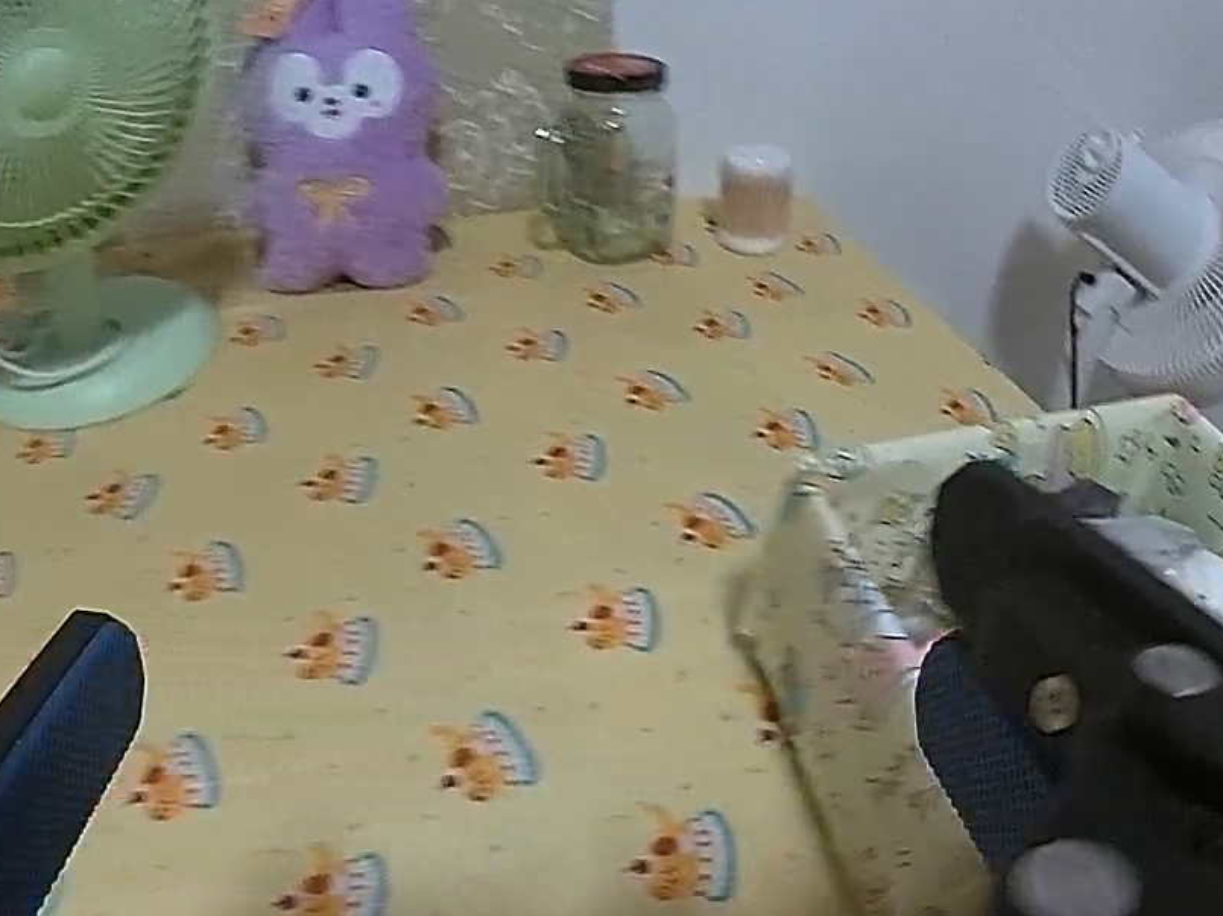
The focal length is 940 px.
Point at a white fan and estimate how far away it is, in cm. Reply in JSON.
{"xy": [1200, 221], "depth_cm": 67.8}
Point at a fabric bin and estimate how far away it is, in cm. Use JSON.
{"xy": [837, 611], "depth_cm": 26.3}
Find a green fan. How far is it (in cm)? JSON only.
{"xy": [20, 35], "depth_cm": 36.7}
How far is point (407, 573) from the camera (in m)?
0.403
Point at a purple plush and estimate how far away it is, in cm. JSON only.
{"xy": [341, 97], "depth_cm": 60.7}
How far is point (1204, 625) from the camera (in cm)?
6.4
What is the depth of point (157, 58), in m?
0.430
